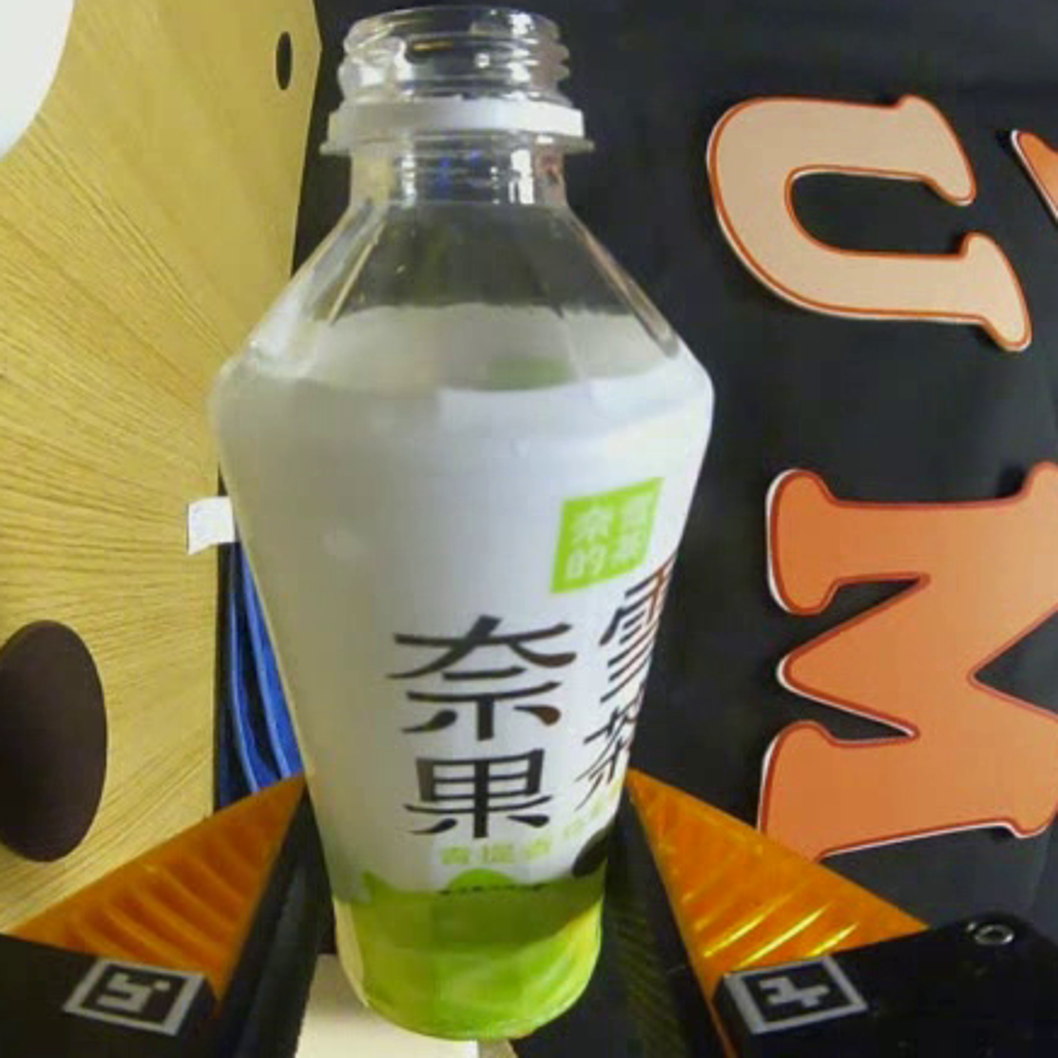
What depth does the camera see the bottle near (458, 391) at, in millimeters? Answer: 72 millimeters
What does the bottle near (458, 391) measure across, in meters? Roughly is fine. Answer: 0.05 meters
